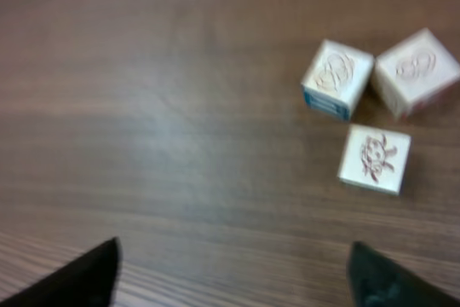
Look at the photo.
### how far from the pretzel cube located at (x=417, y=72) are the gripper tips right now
around 5.4 inches

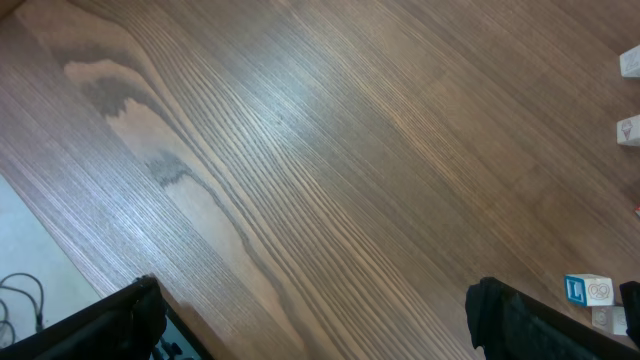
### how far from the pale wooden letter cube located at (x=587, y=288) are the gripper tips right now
around 16.1 inches

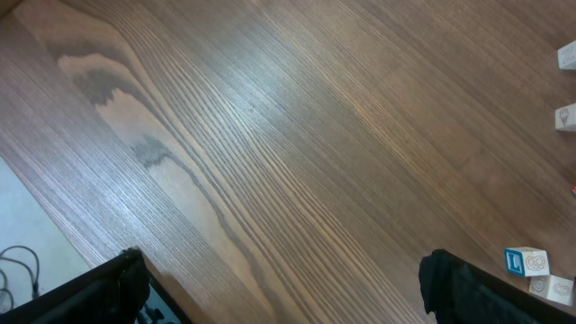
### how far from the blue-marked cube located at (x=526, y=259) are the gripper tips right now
around 16.1 inches

